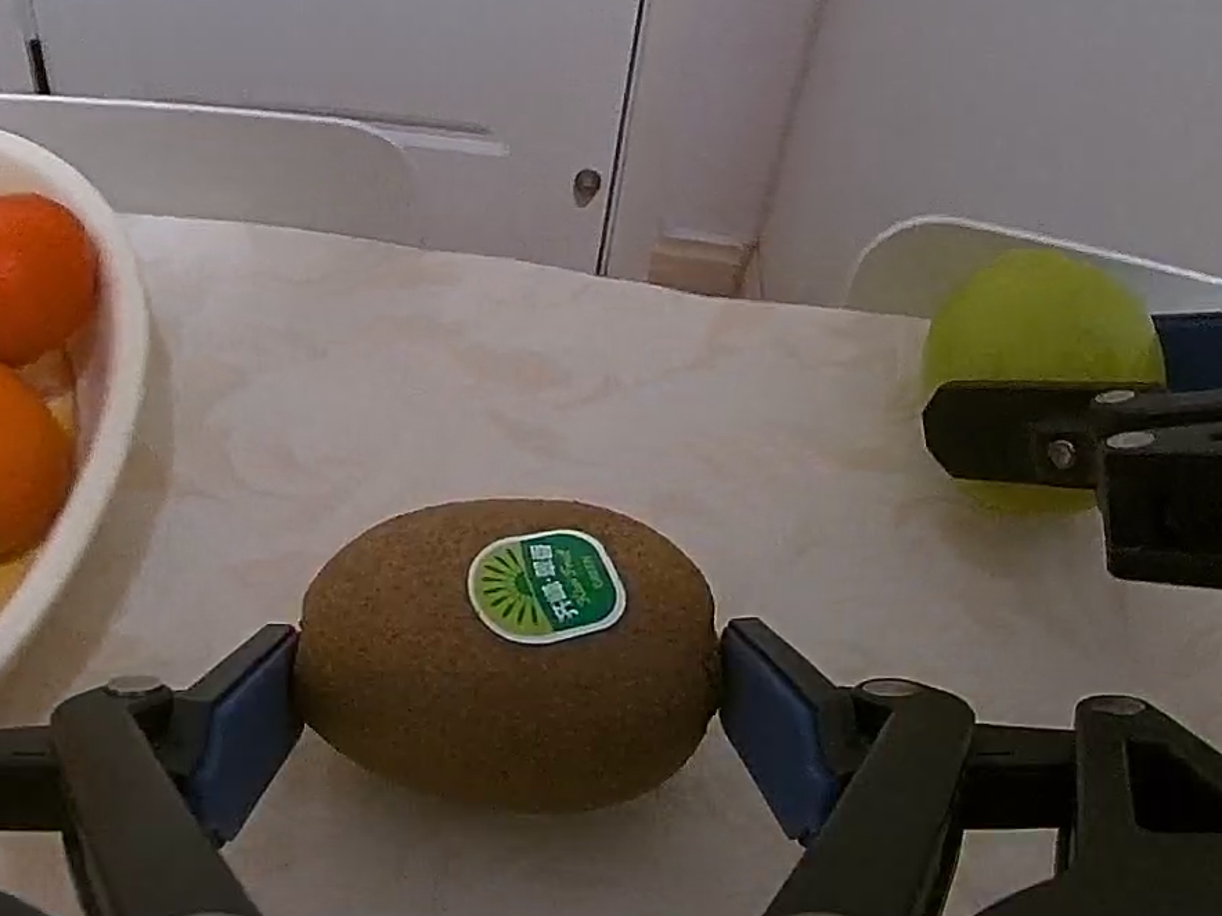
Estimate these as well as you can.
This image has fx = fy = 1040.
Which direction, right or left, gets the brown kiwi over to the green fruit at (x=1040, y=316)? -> Right
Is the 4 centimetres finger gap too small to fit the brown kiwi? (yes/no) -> Yes
